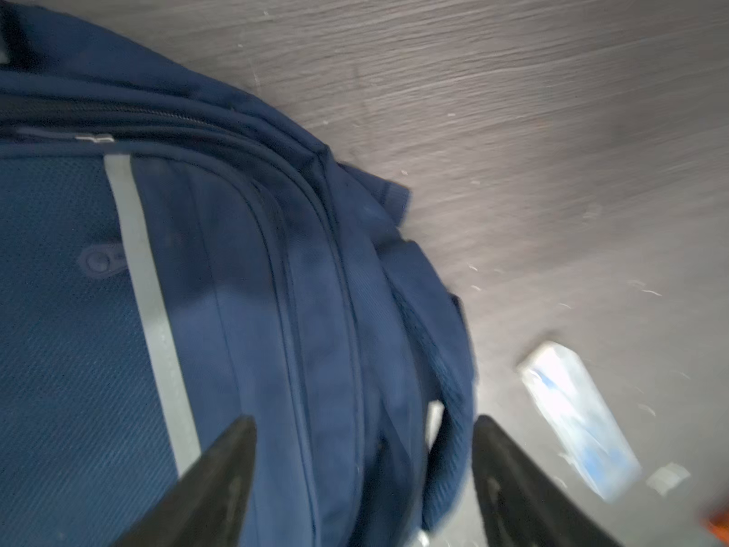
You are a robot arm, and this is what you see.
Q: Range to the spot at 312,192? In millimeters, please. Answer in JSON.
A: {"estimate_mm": 154}
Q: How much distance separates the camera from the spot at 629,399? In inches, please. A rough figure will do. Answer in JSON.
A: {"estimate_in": 11}
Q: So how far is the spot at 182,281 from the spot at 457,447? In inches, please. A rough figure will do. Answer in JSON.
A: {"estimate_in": 6}
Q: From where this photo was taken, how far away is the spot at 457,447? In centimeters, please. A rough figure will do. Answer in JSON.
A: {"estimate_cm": 16}
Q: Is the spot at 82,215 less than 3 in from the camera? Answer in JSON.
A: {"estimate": false}
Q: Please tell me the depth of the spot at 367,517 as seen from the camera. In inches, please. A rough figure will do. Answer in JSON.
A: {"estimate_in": 6}
